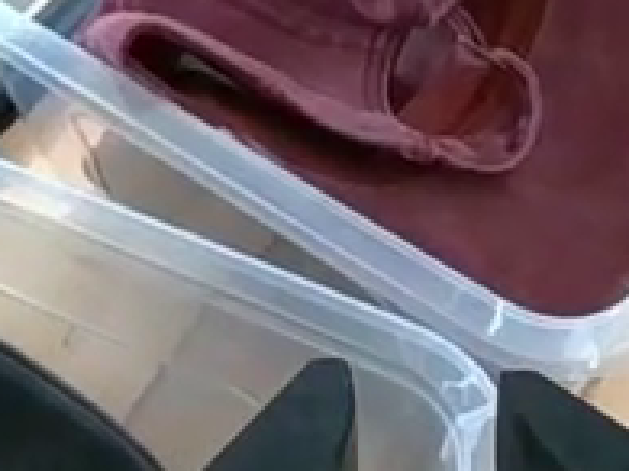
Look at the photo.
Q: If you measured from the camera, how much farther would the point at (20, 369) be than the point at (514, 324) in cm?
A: ~7.1 centimeters
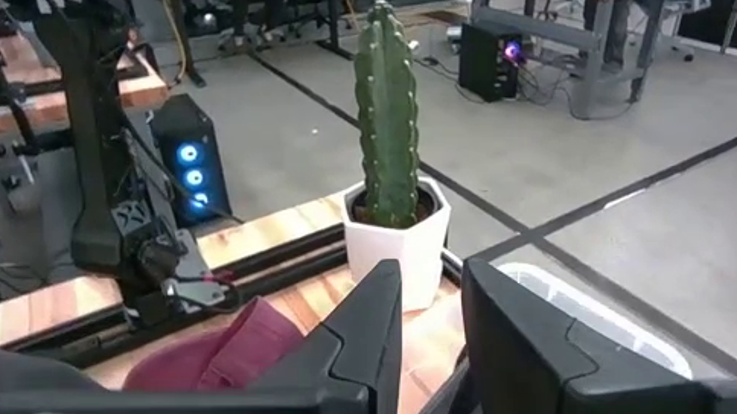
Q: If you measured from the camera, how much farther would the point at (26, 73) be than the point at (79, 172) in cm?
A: ~100.0 centimeters
